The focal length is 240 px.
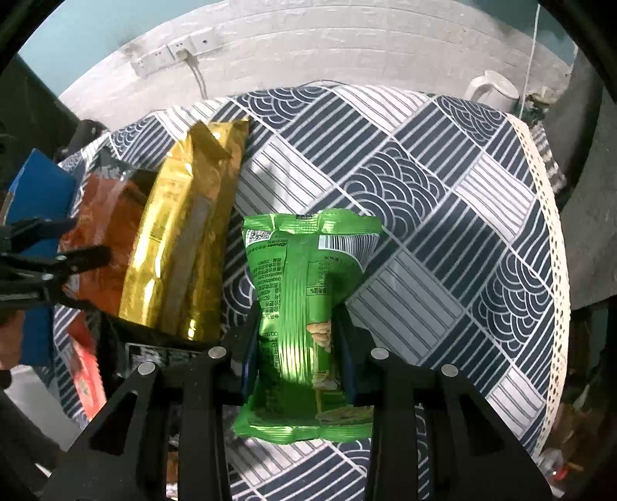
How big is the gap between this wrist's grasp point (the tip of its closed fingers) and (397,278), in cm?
8.4

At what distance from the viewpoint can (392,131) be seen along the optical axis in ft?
0.62

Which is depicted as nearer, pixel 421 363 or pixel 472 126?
pixel 421 363

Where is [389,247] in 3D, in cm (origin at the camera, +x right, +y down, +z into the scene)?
(6.9, -0.2, 17.4)

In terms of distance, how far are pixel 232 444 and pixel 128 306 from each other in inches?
5.11

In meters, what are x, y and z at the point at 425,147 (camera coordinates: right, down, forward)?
(0.117, -0.095, 0.183)

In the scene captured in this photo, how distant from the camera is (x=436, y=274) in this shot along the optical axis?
0.529 feet

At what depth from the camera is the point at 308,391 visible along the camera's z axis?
0.267ft

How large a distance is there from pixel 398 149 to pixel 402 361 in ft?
0.60

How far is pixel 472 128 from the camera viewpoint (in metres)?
0.17

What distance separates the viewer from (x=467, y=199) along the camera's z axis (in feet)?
0.55

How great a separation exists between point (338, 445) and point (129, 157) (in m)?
0.36

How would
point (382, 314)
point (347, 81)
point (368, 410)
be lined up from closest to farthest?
point (368, 410) → point (382, 314) → point (347, 81)

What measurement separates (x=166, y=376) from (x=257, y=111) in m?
0.23

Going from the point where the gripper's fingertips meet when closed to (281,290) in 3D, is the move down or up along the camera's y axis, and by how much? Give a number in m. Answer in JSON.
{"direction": "up", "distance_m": 0.019}

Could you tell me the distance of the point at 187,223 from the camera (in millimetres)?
132

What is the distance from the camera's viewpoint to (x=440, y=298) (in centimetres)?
15.6

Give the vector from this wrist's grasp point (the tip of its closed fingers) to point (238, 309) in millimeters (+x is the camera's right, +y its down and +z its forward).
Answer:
(-48, 10, 49)

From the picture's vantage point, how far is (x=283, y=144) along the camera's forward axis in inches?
7.88

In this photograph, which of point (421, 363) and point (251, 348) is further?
point (421, 363)

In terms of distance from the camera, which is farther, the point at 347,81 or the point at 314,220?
the point at 347,81

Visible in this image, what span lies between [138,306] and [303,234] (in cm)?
10.9

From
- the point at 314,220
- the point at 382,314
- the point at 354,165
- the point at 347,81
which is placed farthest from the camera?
the point at 347,81

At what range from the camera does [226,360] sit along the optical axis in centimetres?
7.2

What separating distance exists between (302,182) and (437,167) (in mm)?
124

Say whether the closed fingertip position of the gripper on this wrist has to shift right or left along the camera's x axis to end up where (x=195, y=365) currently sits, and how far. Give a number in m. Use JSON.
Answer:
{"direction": "left", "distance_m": 0.035}

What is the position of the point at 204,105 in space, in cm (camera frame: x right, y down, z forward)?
(-10.3, -15.9, 21.3)
